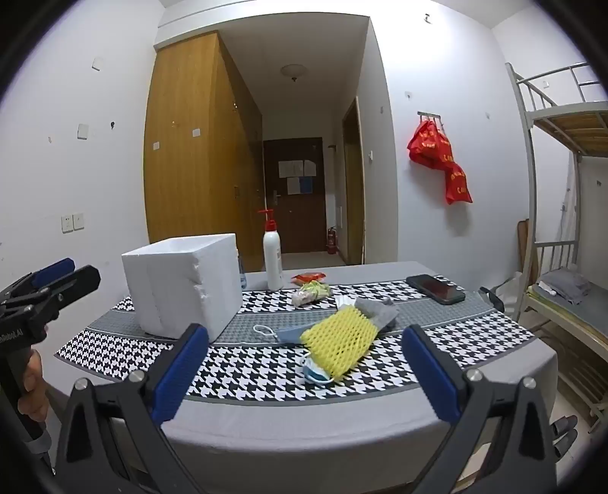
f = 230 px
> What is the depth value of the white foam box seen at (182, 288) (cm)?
From the look of it, the white foam box seen at (182, 288) is 32.8 cm from the camera.
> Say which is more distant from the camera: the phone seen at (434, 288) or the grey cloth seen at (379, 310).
Seen from the camera, of the phone seen at (434, 288) and the grey cloth seen at (379, 310) the further one is the phone.
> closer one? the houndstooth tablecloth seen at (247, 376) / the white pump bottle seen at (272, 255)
When the houndstooth tablecloth seen at (247, 376) and the white pump bottle seen at (272, 255) are compared by distance to the camera, the closer is the houndstooth tablecloth.
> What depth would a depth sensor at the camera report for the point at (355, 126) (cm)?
The point at (355, 126) is at a depth of 244.6 cm.
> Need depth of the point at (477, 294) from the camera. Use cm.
The camera depth at the point at (477, 294) is 145.0 cm.
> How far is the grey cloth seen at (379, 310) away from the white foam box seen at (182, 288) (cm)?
The Euclidean distance from the grey cloth seen at (379, 310) to the white foam box seen at (182, 288) measures 32.6 cm.
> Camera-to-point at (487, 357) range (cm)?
From the lens, the point at (487, 357) is about 24.5 cm away.
